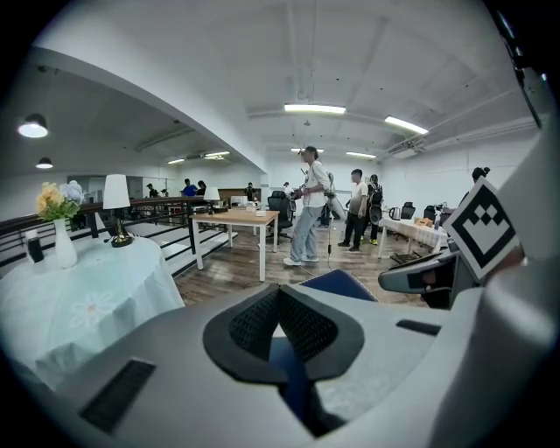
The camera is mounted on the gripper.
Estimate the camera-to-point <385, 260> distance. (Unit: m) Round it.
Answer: approx. 2.0m
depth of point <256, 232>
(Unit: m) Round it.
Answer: approx. 3.7m
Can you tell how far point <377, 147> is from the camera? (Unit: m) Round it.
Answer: approx. 4.6m
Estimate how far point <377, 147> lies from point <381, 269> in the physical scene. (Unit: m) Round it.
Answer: approx. 5.7m
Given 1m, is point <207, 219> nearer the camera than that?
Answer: no
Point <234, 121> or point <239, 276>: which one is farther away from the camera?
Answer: point <234, 121>
